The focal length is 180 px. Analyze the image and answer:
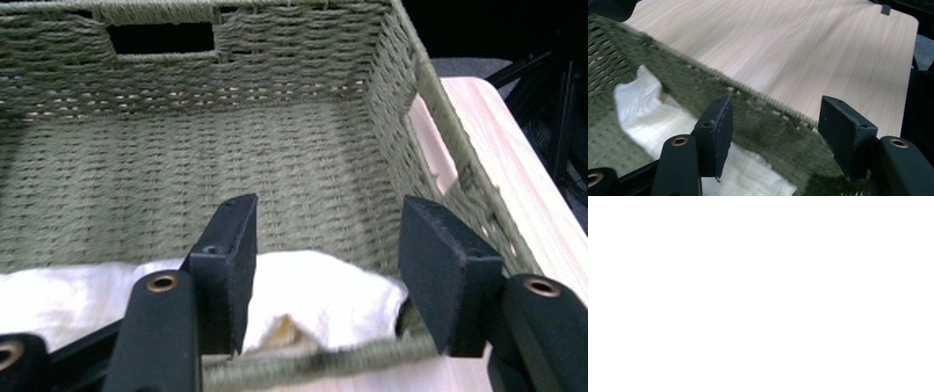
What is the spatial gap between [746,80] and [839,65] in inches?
7.43

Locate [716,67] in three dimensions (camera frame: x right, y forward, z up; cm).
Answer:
(-8.3, 32.9, 5.7)

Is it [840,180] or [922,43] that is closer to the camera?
[840,180]

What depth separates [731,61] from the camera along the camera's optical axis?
1.110 ft

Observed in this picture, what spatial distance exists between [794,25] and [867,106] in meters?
0.234

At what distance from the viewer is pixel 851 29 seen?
417 mm

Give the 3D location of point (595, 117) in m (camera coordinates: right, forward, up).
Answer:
(-0.246, 0.262, -0.028)

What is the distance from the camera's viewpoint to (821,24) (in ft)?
1.372

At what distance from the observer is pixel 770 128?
19.8cm

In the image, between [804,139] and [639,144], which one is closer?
[804,139]

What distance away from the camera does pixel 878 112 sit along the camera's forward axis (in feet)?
1.006

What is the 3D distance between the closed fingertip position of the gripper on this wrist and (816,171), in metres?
0.149

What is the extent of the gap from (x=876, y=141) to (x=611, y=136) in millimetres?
317

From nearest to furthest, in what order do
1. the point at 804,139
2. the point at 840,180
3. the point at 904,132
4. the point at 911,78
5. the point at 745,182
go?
the point at 804,139 → the point at 840,180 → the point at 745,182 → the point at 904,132 → the point at 911,78

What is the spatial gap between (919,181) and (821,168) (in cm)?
16.7

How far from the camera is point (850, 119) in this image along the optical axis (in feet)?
0.248

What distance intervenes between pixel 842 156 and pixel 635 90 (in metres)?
0.304

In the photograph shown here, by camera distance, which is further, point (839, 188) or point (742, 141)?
point (742, 141)

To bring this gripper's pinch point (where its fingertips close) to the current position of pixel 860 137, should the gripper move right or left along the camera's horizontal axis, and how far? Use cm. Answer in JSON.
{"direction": "right", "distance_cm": 3.1}

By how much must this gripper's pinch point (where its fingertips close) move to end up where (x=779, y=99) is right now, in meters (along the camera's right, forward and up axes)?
(0.022, 0.191, 0.004)

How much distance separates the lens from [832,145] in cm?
8.9

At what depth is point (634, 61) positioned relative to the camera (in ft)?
0.867

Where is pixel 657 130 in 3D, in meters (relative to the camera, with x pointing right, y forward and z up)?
(-0.150, 0.254, -0.046)

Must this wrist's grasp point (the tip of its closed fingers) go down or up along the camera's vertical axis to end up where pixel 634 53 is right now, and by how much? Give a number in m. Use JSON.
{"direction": "up", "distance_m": 0.069}

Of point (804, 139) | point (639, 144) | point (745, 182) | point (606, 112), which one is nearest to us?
point (804, 139)

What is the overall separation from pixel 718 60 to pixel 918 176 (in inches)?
12.86

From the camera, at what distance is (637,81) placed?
276 mm
